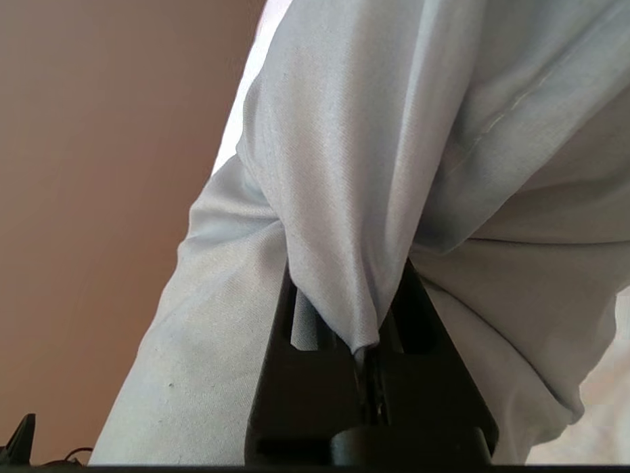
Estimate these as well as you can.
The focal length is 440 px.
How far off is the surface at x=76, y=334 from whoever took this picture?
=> 154.7 centimetres.
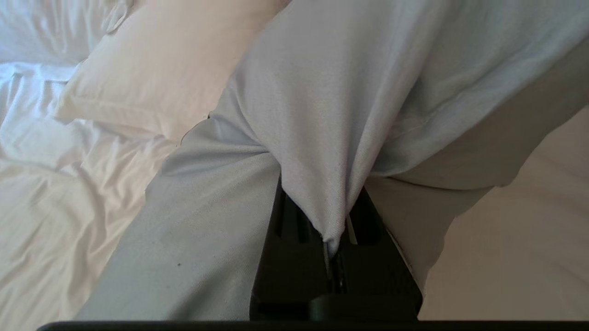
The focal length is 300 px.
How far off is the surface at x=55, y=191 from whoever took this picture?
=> 55.8 centimetres.
